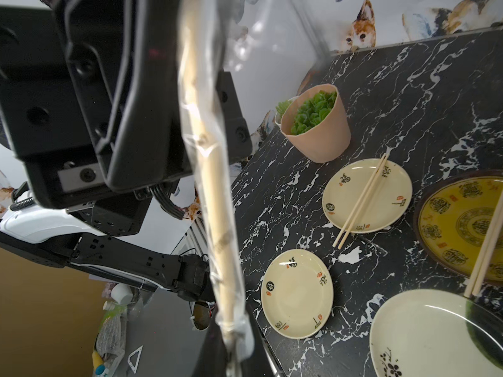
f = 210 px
Would you say the yellow plate or the cream plates is farther from the camera? The cream plates
Any idea how wide the cream plates is in cm? Roughly is fine. 15 cm
